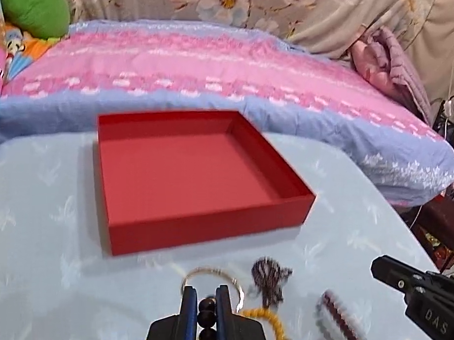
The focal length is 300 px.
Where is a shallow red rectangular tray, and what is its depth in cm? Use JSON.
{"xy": [181, 177], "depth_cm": 42.3}
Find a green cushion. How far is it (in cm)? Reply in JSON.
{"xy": [33, 3], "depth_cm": 63.4}
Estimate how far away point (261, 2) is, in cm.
104.6
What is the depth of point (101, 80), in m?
0.561
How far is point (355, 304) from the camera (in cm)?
30.5
